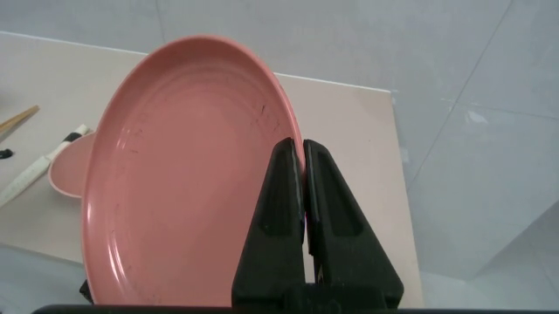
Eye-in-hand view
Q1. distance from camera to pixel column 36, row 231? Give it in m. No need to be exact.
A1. 0.40

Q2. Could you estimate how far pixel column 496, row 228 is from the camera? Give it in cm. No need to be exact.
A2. 101

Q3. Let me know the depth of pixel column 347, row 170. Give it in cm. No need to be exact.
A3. 57

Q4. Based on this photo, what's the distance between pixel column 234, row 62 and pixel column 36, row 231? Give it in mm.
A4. 426

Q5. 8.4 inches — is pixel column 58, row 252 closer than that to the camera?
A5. no

